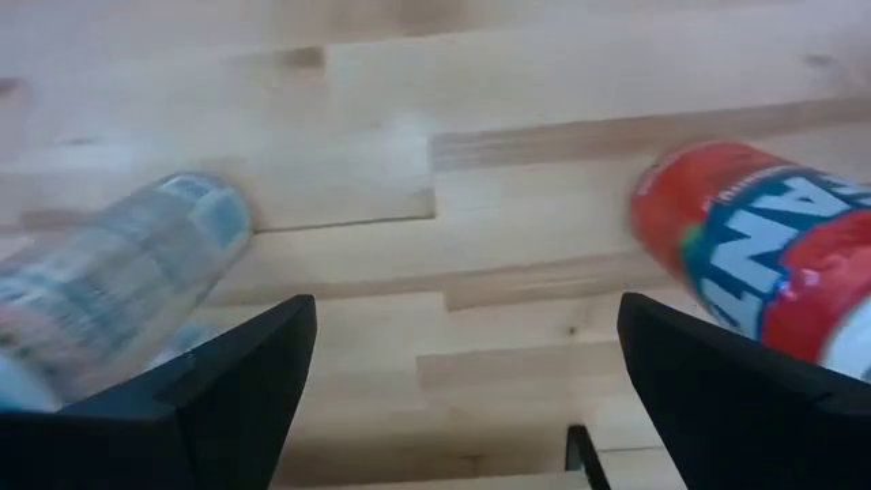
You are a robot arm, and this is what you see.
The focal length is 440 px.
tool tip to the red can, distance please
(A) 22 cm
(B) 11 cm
B

